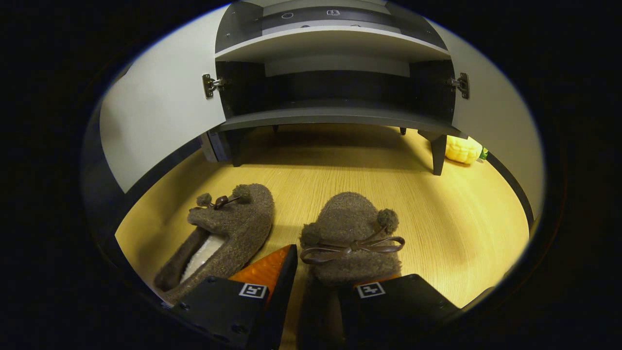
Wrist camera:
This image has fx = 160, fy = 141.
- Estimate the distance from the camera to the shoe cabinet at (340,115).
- 21.6 cm
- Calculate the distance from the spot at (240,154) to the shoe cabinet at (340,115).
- 26.3 cm
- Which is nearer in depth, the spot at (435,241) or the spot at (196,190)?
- the spot at (435,241)
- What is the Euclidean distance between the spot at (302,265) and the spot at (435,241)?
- 18.1 cm
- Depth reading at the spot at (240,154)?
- 35.3 cm
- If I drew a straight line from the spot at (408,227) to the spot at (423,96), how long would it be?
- 37.5 cm
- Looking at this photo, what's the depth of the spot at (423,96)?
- 27.3 cm
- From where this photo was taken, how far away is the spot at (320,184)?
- 27.3 cm
